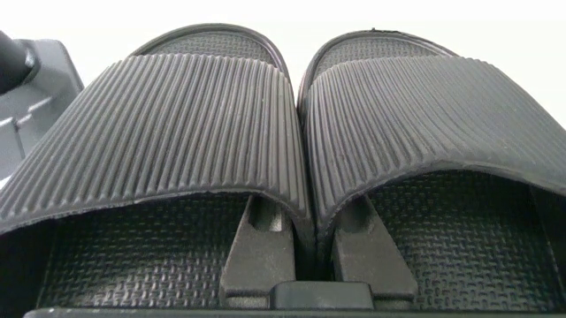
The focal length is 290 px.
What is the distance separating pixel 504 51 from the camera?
329mm

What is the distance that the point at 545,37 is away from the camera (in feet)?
1.082

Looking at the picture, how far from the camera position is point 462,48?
1.116 feet

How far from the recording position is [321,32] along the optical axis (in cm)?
37.6

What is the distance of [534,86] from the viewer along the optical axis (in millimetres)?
303

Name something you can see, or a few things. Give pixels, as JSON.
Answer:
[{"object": "black slippers", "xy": [292, 132]}]
